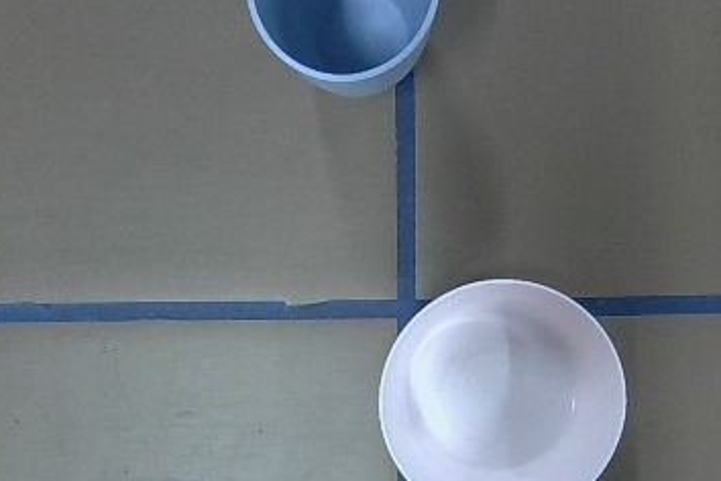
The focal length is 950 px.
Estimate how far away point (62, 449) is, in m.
0.506
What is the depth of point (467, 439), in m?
0.497
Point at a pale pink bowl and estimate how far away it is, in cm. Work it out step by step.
Location: (502, 400)
Opposite edges: (379, 402), (628, 402)
Span in the image = 628 - 379 = 249 px
Real span: about 12.0 cm
Distance from the camera = focal length * real span / span in the image = 950 * 12.0 / 249 = 45.8 cm
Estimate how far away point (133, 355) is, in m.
0.496
